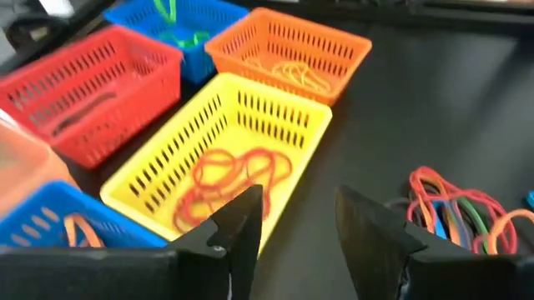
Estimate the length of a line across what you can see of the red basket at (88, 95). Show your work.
True size ≈ 12.2 cm
Edges: (64, 47), (134, 134)
Apparent size = √((134 - 64)² + (134 - 47)²) = 112 px
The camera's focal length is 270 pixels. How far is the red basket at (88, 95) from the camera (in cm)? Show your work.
Depth = focal length × true size / apparent size = 270 × 12.2 / 112 = 29.4 cm
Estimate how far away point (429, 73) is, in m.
0.359
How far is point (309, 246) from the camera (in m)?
0.216
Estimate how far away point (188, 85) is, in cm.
33.6
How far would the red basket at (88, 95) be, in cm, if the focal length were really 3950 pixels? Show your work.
Depth = focal length × true size / apparent size = 3950 × 12.2 / 112 = 430.3 cm
